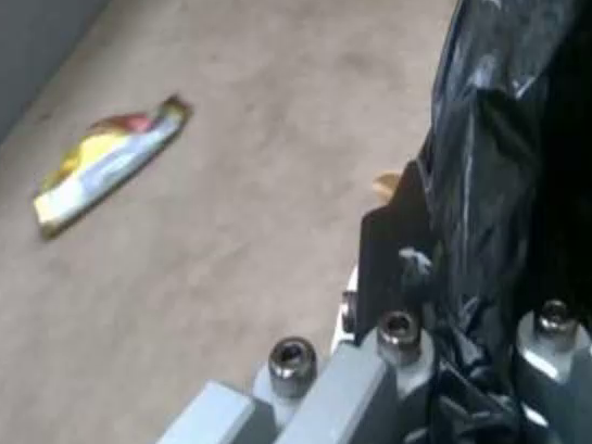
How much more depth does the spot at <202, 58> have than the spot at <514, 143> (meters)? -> around 0.681 meters
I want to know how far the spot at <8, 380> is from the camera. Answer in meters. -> around 0.567 meters
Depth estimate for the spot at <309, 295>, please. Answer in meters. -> around 0.547 meters
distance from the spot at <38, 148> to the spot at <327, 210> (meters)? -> around 0.401 meters
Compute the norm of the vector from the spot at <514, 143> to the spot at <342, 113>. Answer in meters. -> around 0.581 meters
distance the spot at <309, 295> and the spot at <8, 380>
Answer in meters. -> around 0.301 meters
